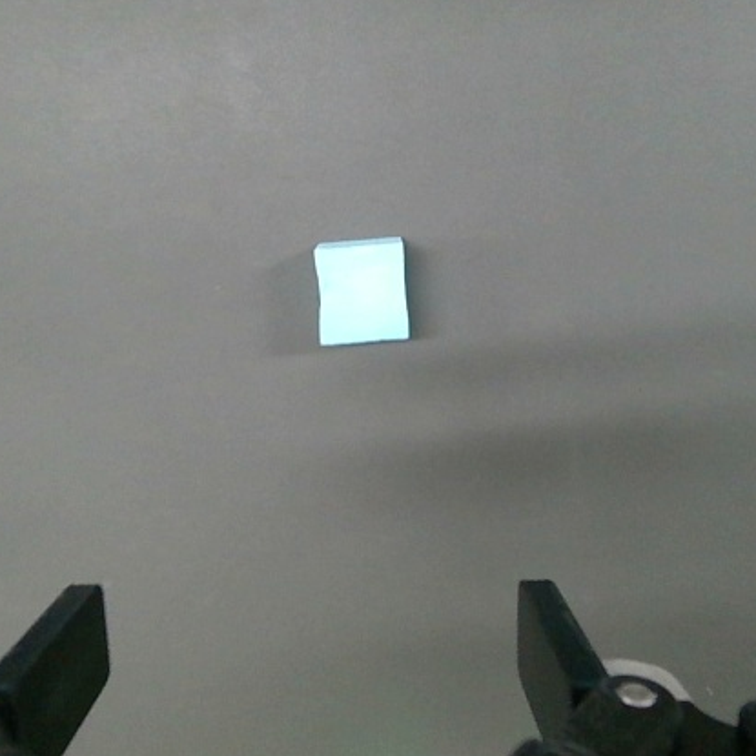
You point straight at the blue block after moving 0.010 m to the right and 0.093 m up.
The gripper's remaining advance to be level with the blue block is 0.297 m.
